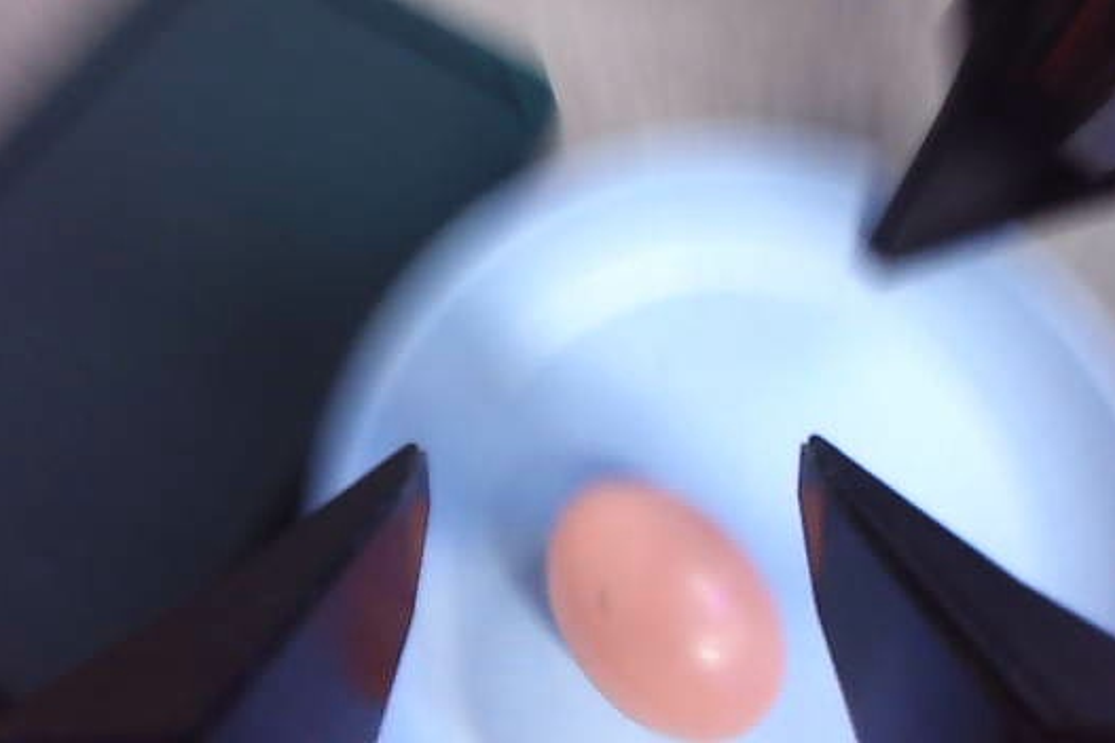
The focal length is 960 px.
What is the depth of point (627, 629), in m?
0.21
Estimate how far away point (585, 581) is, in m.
0.22
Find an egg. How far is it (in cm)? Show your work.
Position in the image: (665, 610)
Endpoints: (593, 681), (734, 541)
Size in pixels = √((734 − 593)² + (681 − 541)²) = 199 px
True size ≈ 4.4 cm
Depth = focal length × true size / size in pixels = 960 × 4.4 / 199 = 21.2 cm
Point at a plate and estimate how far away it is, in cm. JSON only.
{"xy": [665, 310], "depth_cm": 28.1}
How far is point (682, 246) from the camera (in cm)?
28.4
